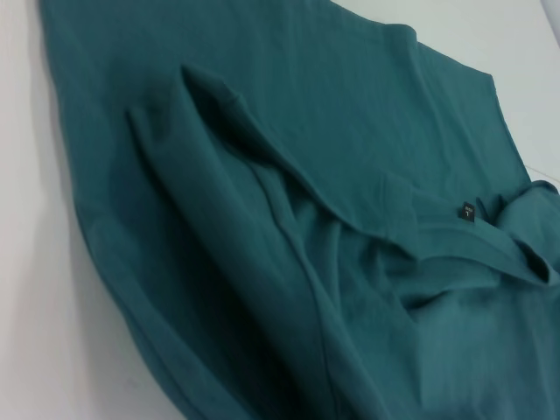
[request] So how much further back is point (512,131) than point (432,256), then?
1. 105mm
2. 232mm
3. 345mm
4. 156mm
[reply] 2. 232mm
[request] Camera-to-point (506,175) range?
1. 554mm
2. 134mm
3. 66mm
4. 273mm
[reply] 1. 554mm
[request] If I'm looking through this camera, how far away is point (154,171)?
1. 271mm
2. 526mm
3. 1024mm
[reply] 1. 271mm
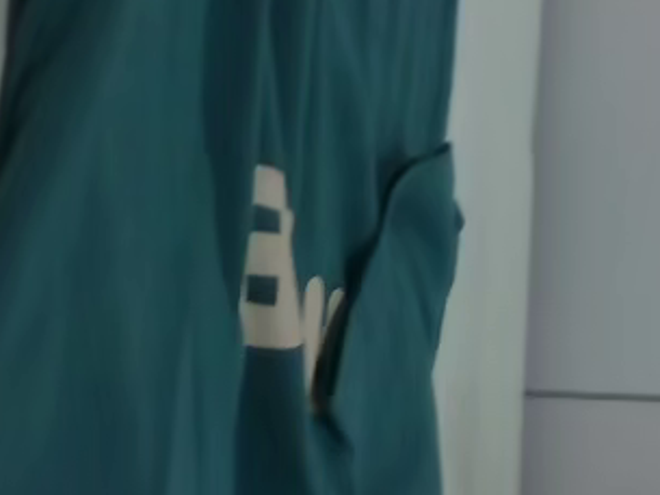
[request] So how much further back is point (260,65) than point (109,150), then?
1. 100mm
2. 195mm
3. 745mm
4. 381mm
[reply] 1. 100mm
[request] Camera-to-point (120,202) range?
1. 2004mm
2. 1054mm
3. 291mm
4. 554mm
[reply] 3. 291mm
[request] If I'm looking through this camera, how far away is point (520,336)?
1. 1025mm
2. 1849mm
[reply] 1. 1025mm
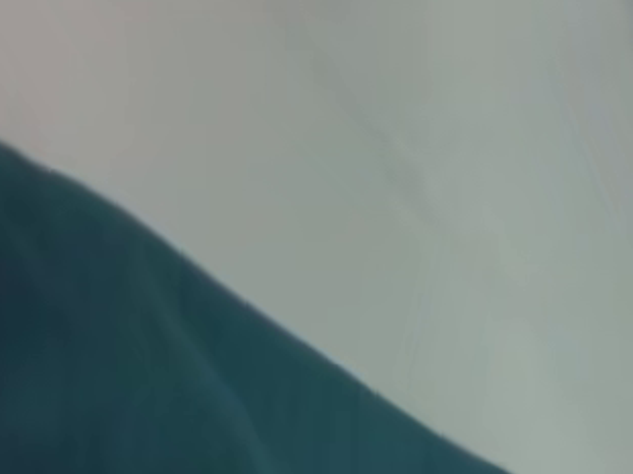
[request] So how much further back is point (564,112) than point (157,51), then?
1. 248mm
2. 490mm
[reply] 2. 490mm
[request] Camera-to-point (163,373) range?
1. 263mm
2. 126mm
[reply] 1. 263mm
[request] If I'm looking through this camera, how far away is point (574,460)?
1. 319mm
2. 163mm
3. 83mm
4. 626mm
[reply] 4. 626mm
